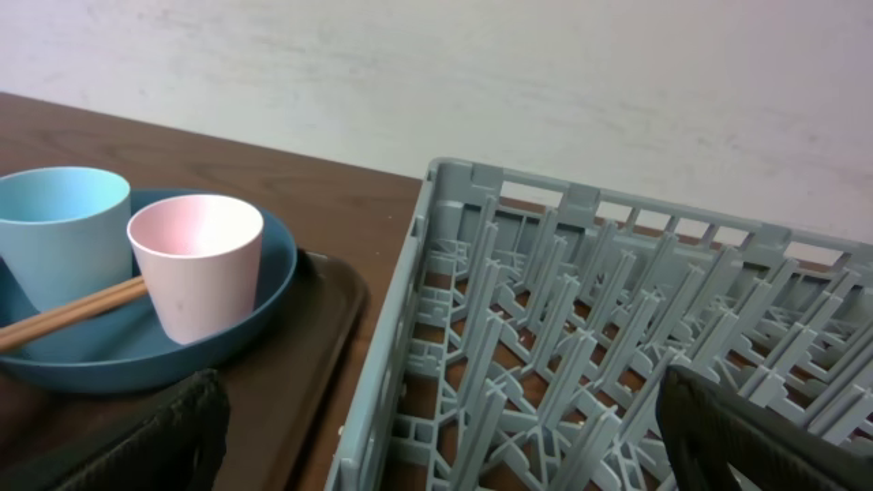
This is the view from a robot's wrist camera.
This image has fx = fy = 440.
Prompt: Should the operator aim the camera further right or left to push the light-blue cup at 64,203 out of the frame sooner?
Response: right

Prompt: Would a leftward swipe starting at the light-blue cup at 64,203, as seen by the camera, head toward the pink cup at 195,232?
Response: no

